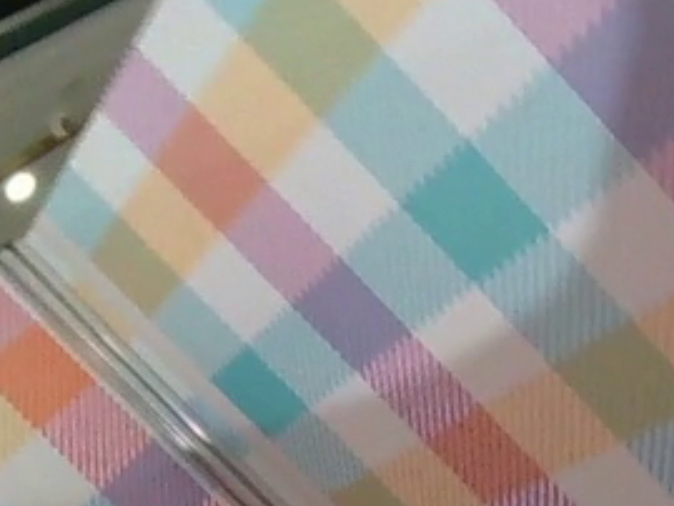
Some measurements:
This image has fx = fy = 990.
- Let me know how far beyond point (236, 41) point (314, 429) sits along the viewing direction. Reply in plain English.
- Just about 0.200 meters.
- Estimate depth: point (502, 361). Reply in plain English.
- The depth is 0.795 meters.
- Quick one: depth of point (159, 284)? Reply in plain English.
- It's roughly 0.973 meters from the lens.
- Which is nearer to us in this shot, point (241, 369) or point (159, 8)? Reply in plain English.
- That's point (159, 8).
